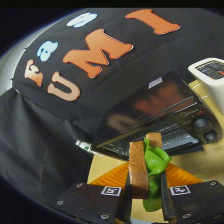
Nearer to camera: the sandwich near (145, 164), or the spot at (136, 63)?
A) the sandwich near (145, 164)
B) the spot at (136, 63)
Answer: A) the sandwich near (145, 164)
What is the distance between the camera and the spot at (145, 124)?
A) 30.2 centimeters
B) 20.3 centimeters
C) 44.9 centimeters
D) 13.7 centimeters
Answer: B) 20.3 centimeters
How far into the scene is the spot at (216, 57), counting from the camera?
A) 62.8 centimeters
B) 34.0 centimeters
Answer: B) 34.0 centimeters
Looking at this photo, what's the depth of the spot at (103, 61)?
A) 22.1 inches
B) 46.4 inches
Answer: A) 22.1 inches
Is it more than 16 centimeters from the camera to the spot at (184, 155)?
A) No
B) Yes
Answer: B) Yes
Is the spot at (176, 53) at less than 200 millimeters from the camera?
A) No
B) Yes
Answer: A) No
